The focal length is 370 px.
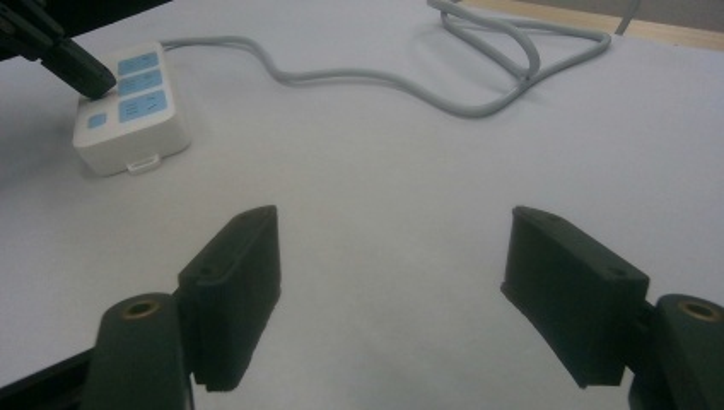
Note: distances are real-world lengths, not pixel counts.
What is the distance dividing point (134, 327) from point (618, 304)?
0.087 meters

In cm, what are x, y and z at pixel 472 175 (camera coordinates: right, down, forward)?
(7.1, -1.9, 23.7)

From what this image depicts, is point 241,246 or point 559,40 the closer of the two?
point 241,246

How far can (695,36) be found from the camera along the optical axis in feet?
1.183

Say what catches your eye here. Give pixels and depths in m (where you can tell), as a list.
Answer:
- strip (128, 110): 0.268 m
- cable (477, 111)

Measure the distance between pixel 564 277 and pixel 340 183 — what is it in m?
0.174

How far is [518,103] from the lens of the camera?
286 mm

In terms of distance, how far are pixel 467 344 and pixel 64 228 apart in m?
0.249

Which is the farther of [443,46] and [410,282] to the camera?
[443,46]

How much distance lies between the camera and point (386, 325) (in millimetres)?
175

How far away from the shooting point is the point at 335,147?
0.266 meters

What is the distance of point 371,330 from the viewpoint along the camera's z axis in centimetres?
17.4

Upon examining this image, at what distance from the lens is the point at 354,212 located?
0.224 meters

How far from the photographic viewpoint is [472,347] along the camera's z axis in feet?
0.542

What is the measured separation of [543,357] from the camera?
0.160 m

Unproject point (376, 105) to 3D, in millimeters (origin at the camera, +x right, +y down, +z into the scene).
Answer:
(12, -80, 297)

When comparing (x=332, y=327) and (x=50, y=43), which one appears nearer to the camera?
(x=332, y=327)

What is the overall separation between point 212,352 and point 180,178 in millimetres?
212
